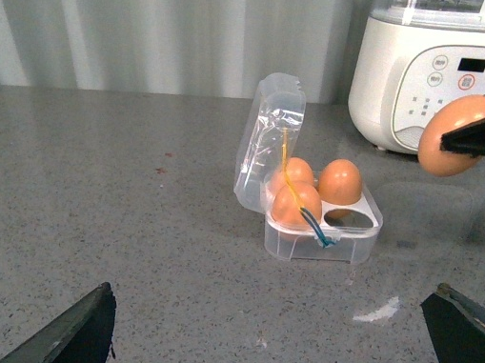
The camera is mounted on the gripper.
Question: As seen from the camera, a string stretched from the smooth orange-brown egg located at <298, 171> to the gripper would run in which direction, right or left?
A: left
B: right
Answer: A

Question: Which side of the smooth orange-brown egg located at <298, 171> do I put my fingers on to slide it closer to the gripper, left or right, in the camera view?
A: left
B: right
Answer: B

